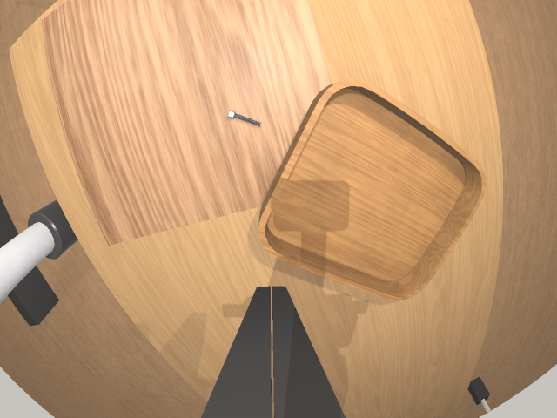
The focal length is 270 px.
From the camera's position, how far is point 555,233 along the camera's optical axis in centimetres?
122.3

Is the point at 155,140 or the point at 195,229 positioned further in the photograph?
the point at 195,229

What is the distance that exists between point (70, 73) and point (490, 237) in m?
0.72

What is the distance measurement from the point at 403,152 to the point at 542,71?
1542 millimetres

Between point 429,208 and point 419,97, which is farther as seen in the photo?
point 429,208

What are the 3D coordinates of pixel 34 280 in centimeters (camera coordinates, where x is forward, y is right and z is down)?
(114.8, -148.9, 43.8)

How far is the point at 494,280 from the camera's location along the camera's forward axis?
42.3 centimetres

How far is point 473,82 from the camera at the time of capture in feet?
0.95

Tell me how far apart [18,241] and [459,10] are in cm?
71.7

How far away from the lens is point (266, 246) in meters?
0.32

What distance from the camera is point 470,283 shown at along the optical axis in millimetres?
419

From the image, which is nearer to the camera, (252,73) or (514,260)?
(252,73)

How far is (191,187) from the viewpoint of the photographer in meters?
0.34

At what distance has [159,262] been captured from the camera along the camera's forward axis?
1.252ft

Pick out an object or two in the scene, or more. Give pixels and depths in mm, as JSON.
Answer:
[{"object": "tray", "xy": [370, 193], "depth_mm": 346}, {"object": "bolt", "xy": [242, 117], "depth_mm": 304}]

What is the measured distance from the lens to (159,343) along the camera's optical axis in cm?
45.1

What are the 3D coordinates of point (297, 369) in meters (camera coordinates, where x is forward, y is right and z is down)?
(0.090, 0.007, 0.060)

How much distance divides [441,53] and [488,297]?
1.595 ft
